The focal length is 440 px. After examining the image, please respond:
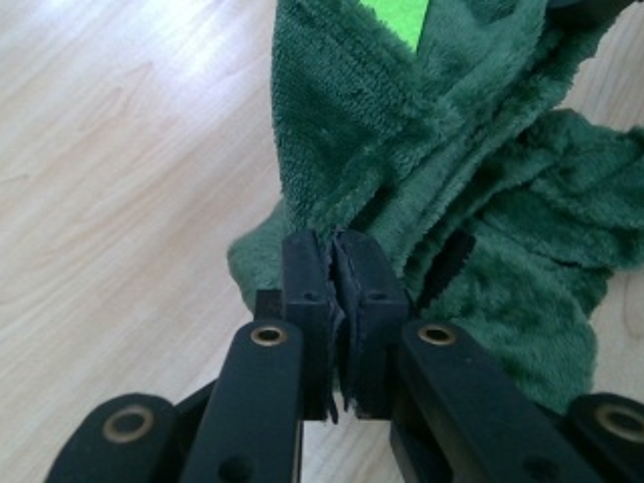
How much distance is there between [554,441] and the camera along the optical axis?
52 mm

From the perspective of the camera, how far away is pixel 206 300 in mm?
189

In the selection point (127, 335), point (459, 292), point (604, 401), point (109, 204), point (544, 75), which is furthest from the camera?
point (109, 204)

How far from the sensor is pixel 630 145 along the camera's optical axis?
0.17 meters

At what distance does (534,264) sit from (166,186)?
0.551ft

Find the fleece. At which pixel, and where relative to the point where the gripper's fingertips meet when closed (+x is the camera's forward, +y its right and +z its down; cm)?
(477, 202), offset (5.7, 6.0, -2.2)

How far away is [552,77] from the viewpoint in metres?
0.14

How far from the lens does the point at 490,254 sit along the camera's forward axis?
0.16 meters

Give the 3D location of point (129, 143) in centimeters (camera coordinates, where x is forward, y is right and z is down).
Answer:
(23.1, -10.6, -5.4)

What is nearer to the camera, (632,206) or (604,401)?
(604,401)

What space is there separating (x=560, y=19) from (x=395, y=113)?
0.207 ft

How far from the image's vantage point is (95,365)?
17.8 cm

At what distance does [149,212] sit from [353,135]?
0.450 feet

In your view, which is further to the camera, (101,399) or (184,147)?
(184,147)

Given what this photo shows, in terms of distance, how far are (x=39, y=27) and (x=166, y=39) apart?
9.9cm

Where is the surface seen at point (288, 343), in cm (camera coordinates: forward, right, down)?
(6.9, -0.5, 1.6)

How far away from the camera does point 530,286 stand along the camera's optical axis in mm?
155

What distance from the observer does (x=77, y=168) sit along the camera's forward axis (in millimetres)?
225
